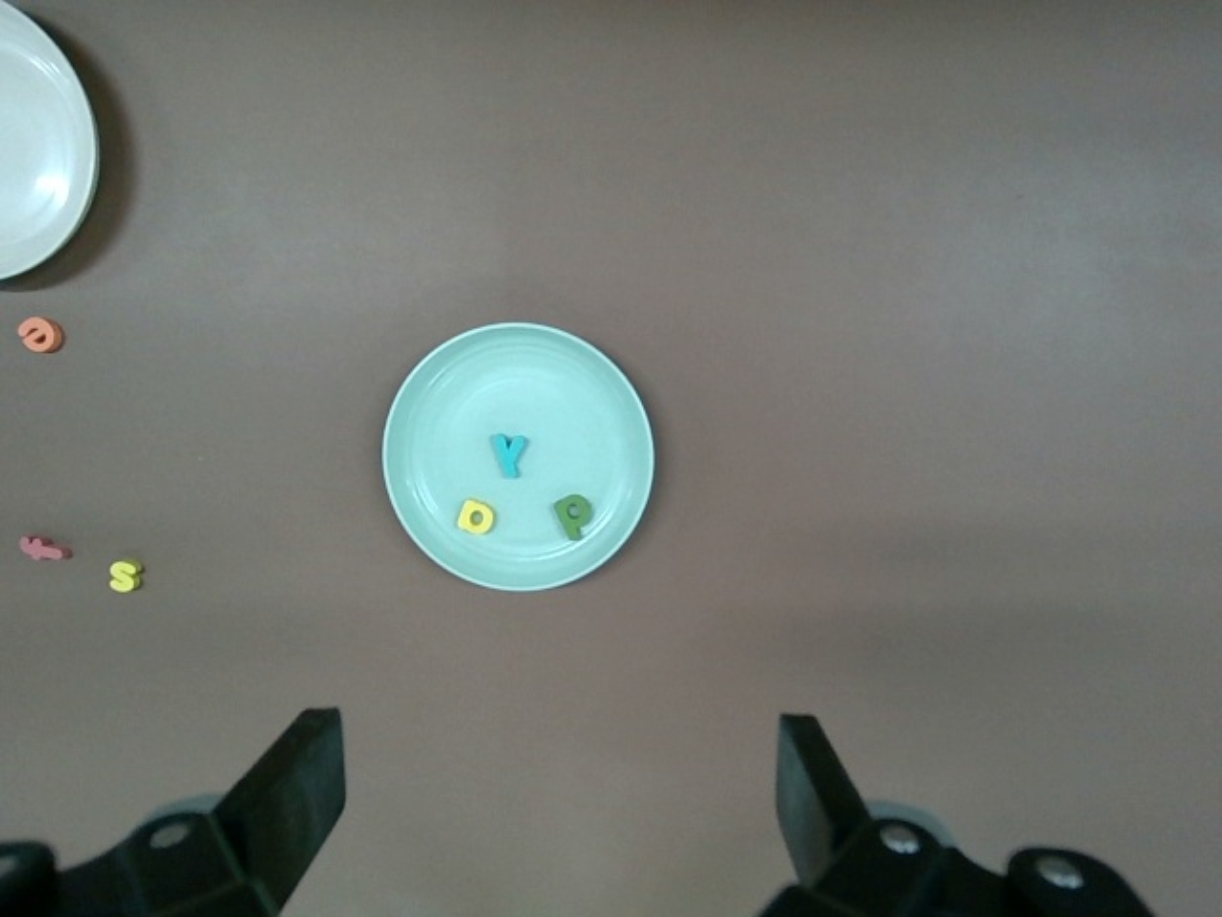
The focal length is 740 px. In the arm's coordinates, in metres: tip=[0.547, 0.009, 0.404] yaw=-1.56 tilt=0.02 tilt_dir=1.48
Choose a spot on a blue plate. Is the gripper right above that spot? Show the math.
Blue plate: pixel (520, 440)
Where the gripper would land: (609, 480)
Gap right in the picture: about -0.067 m
Gap up in the picture: about 0.031 m
Picture right, in the arm's axes = (cos(yaw), sin(yaw)) = (cos(-1.56), sin(-1.56)) = (0.011, -1.000)
Picture up, in the arm's axes = (-sin(yaw), cos(yaw)) = (1.000, 0.011)
Move = gap right * picture right + gap up * picture up = -0.067 * (0.011, -1.000) + 0.031 * (1.000, 0.011) = (0.030, 0.067) m
Goal = tip + move = (0.547, 0.009) + (0.030, 0.067) = (0.577, 0.076) m
Distance to move = sqrt(0.030^2 + 0.067^2) = 0.073 m
Lined up (within 0.02 m)? 0.073 >= 0.02, so no
